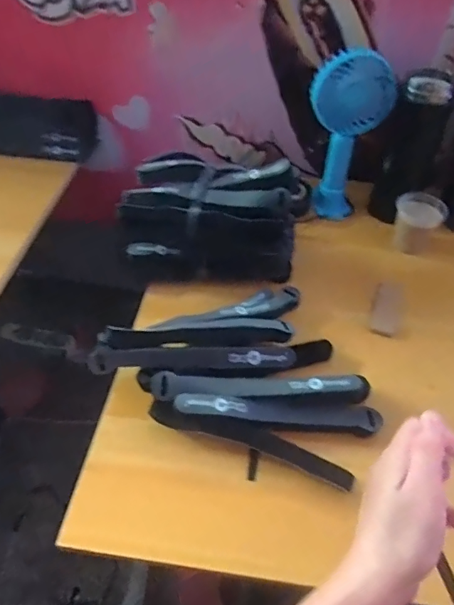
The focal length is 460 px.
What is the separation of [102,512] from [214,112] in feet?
2.187

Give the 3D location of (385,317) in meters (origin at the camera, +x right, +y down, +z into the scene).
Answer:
(0.197, 0.019, 0.573)

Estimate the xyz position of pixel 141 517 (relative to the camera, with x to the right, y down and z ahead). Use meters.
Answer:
(-0.076, 0.192, 0.410)

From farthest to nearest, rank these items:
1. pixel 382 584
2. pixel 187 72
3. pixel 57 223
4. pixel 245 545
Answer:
pixel 57 223 → pixel 187 72 → pixel 245 545 → pixel 382 584

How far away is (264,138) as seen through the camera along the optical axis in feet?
2.668

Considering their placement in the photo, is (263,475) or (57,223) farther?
(57,223)

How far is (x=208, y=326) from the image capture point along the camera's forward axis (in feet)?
1.589

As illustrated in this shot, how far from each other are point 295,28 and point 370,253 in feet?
1.213

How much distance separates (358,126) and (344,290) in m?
0.252

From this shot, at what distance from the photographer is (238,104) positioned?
2.600 feet

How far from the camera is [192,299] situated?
602mm

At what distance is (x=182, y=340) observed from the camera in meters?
0.473

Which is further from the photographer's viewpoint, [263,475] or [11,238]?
[11,238]

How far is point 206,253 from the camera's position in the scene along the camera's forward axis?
0.569 m

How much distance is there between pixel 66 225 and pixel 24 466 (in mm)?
628

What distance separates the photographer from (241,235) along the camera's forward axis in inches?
21.65

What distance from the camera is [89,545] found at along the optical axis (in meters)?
0.389

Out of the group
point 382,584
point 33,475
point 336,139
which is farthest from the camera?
point 33,475

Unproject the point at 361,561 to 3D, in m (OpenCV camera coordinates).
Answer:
(0.079, 0.153, 0.271)

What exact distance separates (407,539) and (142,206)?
45.1 centimetres

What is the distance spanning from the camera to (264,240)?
557 mm

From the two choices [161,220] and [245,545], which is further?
[161,220]

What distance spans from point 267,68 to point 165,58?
0.173 metres
